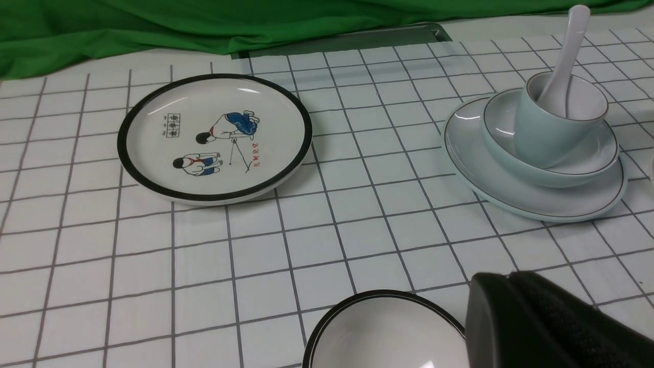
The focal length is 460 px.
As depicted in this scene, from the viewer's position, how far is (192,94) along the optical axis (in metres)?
0.51

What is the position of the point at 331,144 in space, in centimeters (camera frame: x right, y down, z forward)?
(0.3, -4.8, 48.8)

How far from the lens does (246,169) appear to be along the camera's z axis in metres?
0.45

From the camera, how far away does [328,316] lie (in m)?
0.30

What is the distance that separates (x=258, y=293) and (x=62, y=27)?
421 mm

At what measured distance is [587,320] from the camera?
0.307ft

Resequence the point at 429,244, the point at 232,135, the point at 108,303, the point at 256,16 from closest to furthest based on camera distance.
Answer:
the point at 108,303 < the point at 429,244 < the point at 232,135 < the point at 256,16

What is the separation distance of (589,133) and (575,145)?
0.058ft

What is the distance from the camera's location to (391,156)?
48.1cm

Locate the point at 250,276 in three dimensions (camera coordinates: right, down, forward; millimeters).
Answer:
(-64, 71, 379)

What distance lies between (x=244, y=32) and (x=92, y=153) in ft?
0.81

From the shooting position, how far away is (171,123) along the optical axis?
48.7 cm

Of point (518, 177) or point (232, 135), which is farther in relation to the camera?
point (232, 135)

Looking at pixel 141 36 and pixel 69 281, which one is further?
pixel 141 36

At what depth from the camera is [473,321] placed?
0.367 ft

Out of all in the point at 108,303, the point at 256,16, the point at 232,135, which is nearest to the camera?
the point at 108,303

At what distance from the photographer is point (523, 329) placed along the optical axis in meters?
0.09

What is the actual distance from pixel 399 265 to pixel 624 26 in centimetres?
57.2

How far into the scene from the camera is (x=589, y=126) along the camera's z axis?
1.311ft

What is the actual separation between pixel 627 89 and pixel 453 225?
34.3 cm

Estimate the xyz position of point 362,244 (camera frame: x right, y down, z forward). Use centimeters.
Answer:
(3.0, 4.8, 40.6)

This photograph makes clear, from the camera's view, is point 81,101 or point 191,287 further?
point 81,101

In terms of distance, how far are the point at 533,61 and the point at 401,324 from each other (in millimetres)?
452
